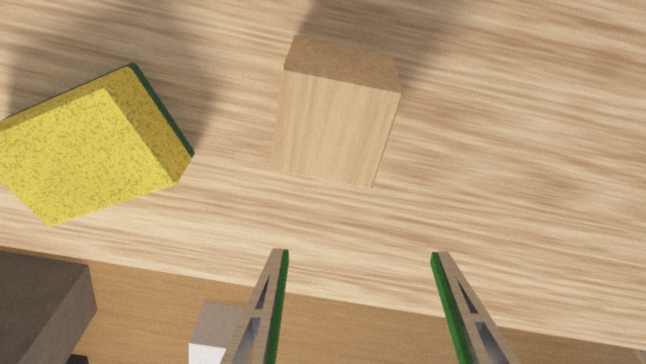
So how much further back is the surface at (434, 223) than the surface at (52, 47), then? Measure in inches.
2.4
which of the surface at (64, 260) and the surface at (521, 23) does the camera see from farther away
surface at (64, 260)
closer to camera: the surface at (617, 196) or the surface at (336, 30)?
surface at (336, 30)
In terms of depth, which comes first from the camera: the surface at (144, 222) or the sponge at (92, 148)?
sponge at (92, 148)
